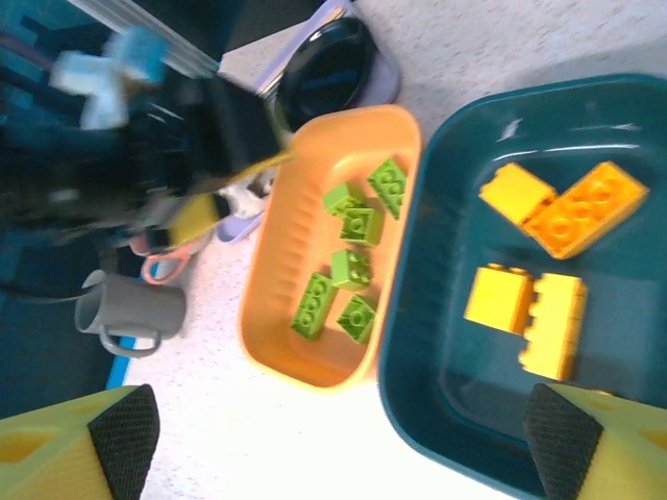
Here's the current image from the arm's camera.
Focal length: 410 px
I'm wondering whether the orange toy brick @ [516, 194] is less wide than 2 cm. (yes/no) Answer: no
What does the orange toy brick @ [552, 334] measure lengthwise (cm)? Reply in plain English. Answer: Maybe 6.3 cm.
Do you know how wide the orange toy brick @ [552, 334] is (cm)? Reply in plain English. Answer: I'd say 2.9 cm.
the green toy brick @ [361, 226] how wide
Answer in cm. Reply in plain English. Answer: My estimate is 3.8 cm.
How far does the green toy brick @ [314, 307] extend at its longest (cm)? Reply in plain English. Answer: 6.5 cm, roughly.
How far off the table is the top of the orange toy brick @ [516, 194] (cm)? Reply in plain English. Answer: It reaches 3.5 cm.
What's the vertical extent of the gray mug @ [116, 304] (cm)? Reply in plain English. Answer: It's 11.2 cm tall.
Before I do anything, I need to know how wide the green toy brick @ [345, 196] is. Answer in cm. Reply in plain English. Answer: About 2.5 cm across.
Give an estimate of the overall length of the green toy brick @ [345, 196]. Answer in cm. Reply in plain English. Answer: I'd guess 3.9 cm.
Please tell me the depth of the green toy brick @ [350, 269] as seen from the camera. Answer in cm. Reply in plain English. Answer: Depth: 36.3 cm.
